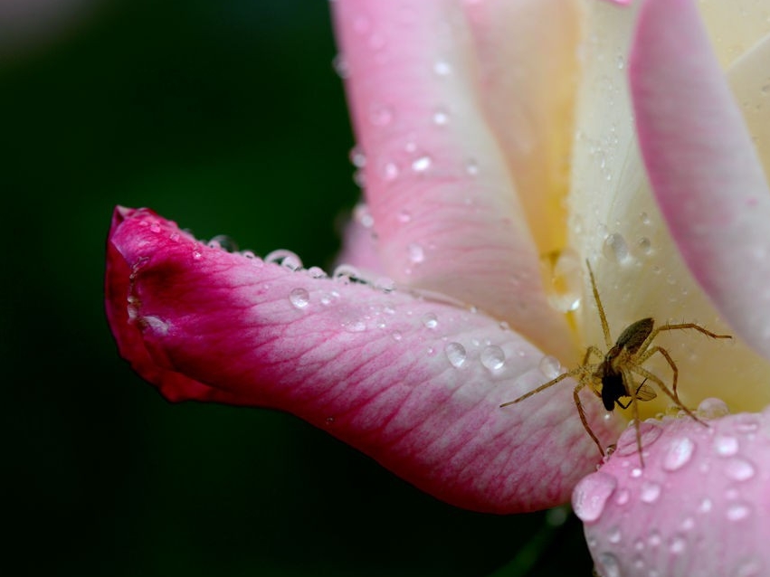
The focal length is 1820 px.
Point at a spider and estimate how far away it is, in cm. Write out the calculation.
Pixel: (622, 370)
Edge pixels: (499, 405), (700, 326)
Span in pixels = √((700 - 499)² + (405 - 326)²) = 216 px
Actual span ≈ 1.5 cm
Distance from the camera = focal length · actual span / span in pixels = 1820 · 1.5 / 216 = 12.6 cm
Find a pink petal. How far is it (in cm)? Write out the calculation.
Pixel: (346, 367)
Edge pixels: (110, 269), (594, 460)
Span in pixels = √((594 - 110)² + (460 - 269)²) = 520 px
Actual span ≈ 3.6 cm
Distance from the camera = focal length · actual span / span in pixels = 1820 · 3.6 / 520 = 12.6 cm
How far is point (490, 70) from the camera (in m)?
0.14
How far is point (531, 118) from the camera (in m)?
0.14
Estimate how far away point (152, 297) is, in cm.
12.2
